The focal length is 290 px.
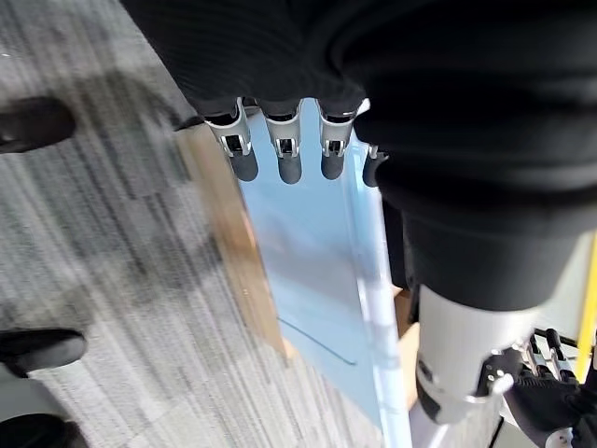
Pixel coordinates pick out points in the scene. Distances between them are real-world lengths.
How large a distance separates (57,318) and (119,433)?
0.889 ft

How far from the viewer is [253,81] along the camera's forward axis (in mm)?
79

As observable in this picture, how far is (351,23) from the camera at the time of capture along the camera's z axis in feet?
0.173

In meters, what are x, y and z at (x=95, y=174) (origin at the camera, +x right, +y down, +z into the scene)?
(-0.351, -0.112, 0.491)

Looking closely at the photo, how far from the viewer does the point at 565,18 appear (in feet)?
0.119

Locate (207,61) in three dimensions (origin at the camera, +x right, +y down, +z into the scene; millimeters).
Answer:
(-24, -44, 72)

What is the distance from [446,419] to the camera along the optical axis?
0.089 metres

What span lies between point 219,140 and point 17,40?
0.512 m

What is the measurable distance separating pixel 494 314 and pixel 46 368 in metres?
0.653

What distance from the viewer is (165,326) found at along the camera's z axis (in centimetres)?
60.9

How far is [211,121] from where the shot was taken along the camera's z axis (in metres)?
0.121

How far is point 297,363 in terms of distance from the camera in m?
0.873

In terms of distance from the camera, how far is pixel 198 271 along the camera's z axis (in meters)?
0.635

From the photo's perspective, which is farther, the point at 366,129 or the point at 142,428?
the point at 142,428

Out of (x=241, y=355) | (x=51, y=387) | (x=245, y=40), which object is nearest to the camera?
(x=245, y=40)

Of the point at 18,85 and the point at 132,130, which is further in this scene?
the point at 132,130

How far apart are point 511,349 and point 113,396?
2.307 ft

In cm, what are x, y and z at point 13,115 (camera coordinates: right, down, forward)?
(-39.1, -16.8, 38.7)

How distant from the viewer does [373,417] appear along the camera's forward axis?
13.42 inches

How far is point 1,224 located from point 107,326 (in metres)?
0.231

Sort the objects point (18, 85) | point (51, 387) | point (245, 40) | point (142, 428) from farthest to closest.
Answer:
point (142, 428), point (51, 387), point (18, 85), point (245, 40)

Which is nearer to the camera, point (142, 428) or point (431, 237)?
point (431, 237)

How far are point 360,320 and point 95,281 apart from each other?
1.586ft
